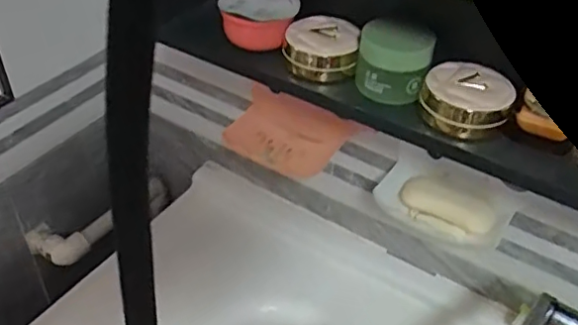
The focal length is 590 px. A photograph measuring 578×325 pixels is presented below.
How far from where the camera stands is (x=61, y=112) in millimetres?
832

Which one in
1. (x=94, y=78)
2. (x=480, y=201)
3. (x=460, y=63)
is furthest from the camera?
(x=94, y=78)

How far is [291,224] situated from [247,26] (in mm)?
325

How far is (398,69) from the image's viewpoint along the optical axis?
50.8 cm

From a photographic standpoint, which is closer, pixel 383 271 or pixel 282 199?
pixel 383 271

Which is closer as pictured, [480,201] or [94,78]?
[480,201]

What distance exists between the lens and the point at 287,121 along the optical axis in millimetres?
712

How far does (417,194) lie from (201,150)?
37.5 cm

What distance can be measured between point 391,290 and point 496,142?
28.9cm

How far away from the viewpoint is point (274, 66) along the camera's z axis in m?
0.60

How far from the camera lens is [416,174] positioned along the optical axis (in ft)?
2.09

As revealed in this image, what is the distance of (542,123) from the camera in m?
0.47

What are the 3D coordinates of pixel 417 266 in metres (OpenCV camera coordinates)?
(0.159, 0.128, 0.733)

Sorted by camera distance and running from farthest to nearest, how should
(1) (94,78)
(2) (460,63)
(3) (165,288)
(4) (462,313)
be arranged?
(1) (94,78) > (3) (165,288) > (4) (462,313) > (2) (460,63)

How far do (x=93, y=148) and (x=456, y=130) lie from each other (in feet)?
1.92

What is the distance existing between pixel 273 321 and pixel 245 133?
0.23 metres

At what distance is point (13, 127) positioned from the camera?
0.78 meters

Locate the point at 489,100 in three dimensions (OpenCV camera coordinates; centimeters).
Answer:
(16.0, -4.9, 47.1)

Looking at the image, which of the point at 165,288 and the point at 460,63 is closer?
the point at 460,63

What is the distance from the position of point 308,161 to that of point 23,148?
39.5 cm

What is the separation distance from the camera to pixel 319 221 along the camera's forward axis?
31.05 inches

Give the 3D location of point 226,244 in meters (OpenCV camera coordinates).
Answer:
(-0.086, 0.111, 0.806)

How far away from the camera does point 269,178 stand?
32.86 inches
